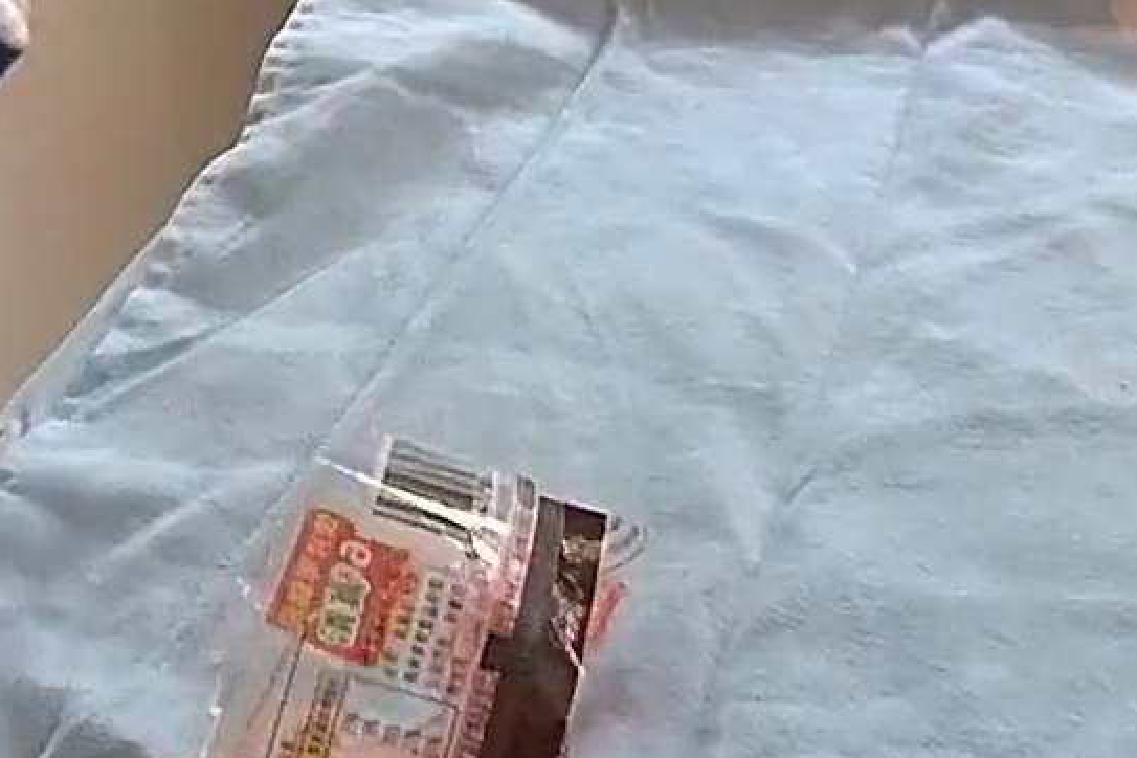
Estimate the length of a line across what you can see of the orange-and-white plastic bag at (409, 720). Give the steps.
Physical size ~ 4.6 cm
Edges: (221, 699), (568, 739)
Size in the image = sqrt((568 - 221)**2 + (739 - 699)**2) = 349 px
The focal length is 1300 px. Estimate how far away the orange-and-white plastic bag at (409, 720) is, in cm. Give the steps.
Distance from the camera = focal length * physical size / size in the image = 1300 * 4.6 / 349 = 17.1 cm
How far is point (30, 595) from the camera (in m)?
0.279
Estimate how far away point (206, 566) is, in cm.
26.8
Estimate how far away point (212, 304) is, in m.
0.320
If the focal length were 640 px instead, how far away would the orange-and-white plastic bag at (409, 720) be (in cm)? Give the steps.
Distance from the camera = focal length * physical size / size in the image = 640 * 4.6 / 349 = 8.4 cm
